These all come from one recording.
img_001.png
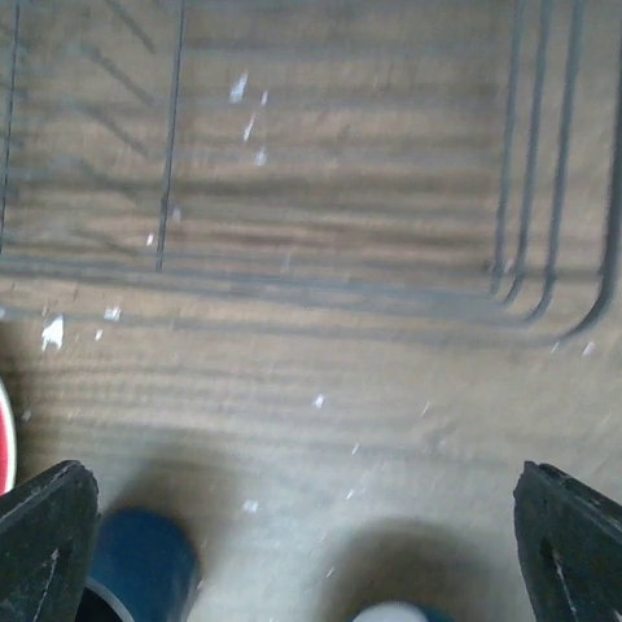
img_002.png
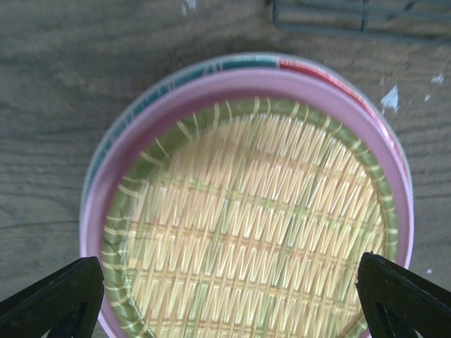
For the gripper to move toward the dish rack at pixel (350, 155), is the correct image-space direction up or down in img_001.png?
Up.
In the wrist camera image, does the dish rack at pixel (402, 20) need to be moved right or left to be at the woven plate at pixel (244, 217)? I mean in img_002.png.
Left.
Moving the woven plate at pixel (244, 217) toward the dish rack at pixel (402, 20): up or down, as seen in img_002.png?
Up.
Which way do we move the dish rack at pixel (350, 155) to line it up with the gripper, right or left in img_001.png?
Left.
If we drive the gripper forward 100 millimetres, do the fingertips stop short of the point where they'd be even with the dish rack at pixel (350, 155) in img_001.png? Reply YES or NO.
YES.
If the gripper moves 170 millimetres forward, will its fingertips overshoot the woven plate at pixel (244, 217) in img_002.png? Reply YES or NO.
YES.
